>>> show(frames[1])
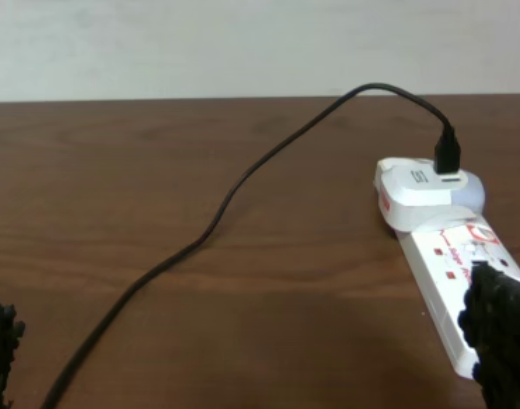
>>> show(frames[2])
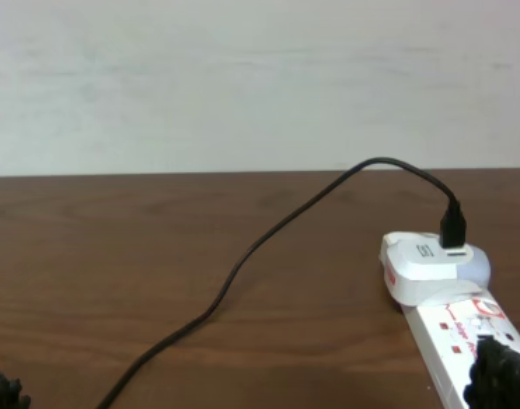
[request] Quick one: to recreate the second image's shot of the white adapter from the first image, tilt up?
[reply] yes
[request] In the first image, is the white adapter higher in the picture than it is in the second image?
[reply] yes
